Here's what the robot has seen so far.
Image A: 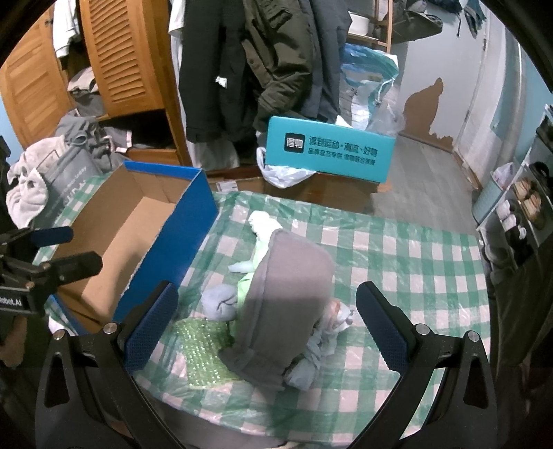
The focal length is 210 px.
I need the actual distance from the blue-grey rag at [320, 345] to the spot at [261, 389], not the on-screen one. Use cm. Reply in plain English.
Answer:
distance from the blue-grey rag at [320, 345] to the spot at [261, 389] is roughly 10.3 centimetres
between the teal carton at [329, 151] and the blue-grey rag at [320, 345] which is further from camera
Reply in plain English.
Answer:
Of the teal carton at [329, 151] and the blue-grey rag at [320, 345], the one sitting further away is the teal carton.
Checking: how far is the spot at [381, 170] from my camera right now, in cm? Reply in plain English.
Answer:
The spot at [381, 170] has a depth from the camera of 51.9 centimetres.
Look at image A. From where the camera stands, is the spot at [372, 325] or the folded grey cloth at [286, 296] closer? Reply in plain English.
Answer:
Between the spot at [372, 325] and the folded grey cloth at [286, 296], the one closer to the camera is the spot at [372, 325].
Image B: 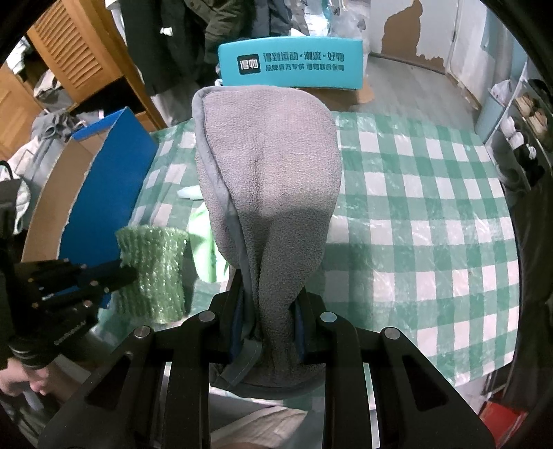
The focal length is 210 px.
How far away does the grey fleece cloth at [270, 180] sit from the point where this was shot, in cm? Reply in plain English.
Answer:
The grey fleece cloth at [270, 180] sits 9.8 centimetres from the camera.
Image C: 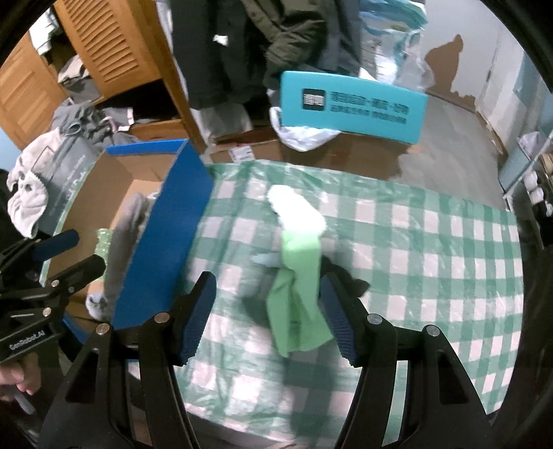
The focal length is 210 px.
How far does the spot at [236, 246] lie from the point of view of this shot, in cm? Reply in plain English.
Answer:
From the viewpoint of this photo, the spot at [236, 246] is 29.0 centimetres away.
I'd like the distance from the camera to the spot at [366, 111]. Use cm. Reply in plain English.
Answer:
The depth of the spot at [366, 111] is 39.4 centimetres.
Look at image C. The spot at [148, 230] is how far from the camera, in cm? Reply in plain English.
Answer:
In camera coordinates, the spot at [148, 230] has a depth of 21.3 centimetres.
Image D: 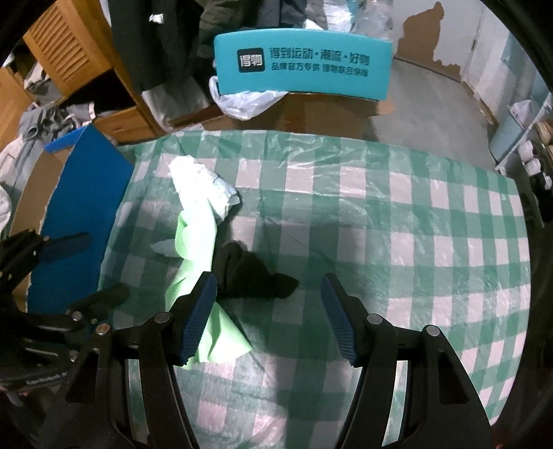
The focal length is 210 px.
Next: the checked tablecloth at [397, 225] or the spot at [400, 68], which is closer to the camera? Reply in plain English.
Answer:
Looking at the checked tablecloth at [397, 225] and the spot at [400, 68], the camera sits closer to the checked tablecloth at [397, 225].
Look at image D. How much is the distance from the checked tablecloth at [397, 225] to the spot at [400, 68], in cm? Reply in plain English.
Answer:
The direct distance between the checked tablecloth at [397, 225] and the spot at [400, 68] works out to 137.0 centimetres.
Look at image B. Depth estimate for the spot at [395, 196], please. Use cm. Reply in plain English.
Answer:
Relative to the camera, the spot at [395, 196] sits at a depth of 25.0 centimetres.
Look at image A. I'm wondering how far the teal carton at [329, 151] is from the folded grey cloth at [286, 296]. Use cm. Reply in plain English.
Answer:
distance from the folded grey cloth at [286, 296] to the teal carton at [329, 151] is roughly 41.1 centimetres
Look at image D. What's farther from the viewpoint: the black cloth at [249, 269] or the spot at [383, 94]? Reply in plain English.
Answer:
Between the spot at [383, 94] and the black cloth at [249, 269], the one that lies farther from the camera is the spot at [383, 94].
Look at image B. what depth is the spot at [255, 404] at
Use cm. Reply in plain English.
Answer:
The distance between the lens and the spot at [255, 404] is 16.2 centimetres.
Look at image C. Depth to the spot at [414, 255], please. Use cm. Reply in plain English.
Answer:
The camera is separated from the spot at [414, 255] by 26.2 centimetres.
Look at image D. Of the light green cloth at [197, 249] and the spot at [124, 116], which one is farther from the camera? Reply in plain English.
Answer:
Comparing the light green cloth at [197, 249] and the spot at [124, 116], the more distant object is the spot at [124, 116].
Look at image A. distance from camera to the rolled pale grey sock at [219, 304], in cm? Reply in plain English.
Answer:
The rolled pale grey sock at [219, 304] is at a depth of 25.9 centimetres.
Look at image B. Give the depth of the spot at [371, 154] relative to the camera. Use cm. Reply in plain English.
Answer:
The spot at [371, 154] has a depth from the camera of 27.4 centimetres.
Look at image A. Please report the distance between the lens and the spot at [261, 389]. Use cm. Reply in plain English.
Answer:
The picture puts the spot at [261, 389] at a depth of 22.5 centimetres.
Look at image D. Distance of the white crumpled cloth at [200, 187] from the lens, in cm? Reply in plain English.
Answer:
The camera is separated from the white crumpled cloth at [200, 187] by 19.9 centimetres.
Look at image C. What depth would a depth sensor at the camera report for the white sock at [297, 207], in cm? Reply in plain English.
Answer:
The white sock at [297, 207] is at a depth of 27.3 centimetres.
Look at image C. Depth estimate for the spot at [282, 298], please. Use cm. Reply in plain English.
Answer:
From where the picture was taken, the spot at [282, 298] is about 25.9 centimetres away.
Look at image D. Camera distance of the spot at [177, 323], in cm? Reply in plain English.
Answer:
The camera is separated from the spot at [177, 323] by 7.2 centimetres.
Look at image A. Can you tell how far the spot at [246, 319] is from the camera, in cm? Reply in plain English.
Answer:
Looking through the camera, the spot at [246, 319] is about 24.2 centimetres away.
